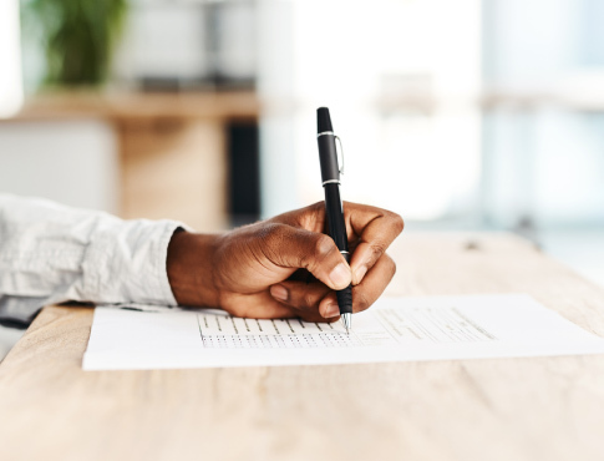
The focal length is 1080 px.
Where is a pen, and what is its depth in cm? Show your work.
Location: (334, 202)
Opposite edges: (321, 107), (349, 329)
Size in pixels = sqrt((349 - 321)^2 + (329 - 107)^2) = 224 px
Actual size ≈ 13.8 cm
Distance from the camera = focal length * actual size / size in pixels = 1080 * 13.8 / 224 = 66.5 cm
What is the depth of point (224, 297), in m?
0.67
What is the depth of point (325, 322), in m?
0.64
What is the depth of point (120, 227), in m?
0.72
